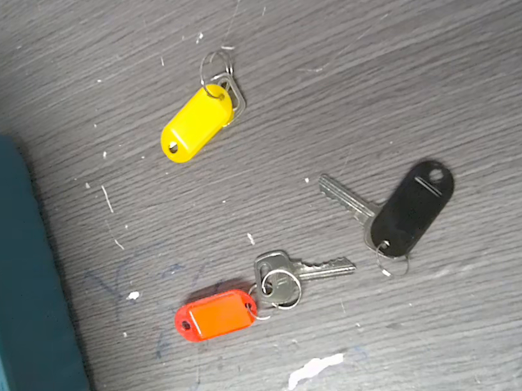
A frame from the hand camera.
Edge to edge, how wide is the black-fob key at [419, 197] (cm)? Just the number.
2.3

What's the physical length of the black-fob key at [419, 197] (cm)? Just the number.
5.0

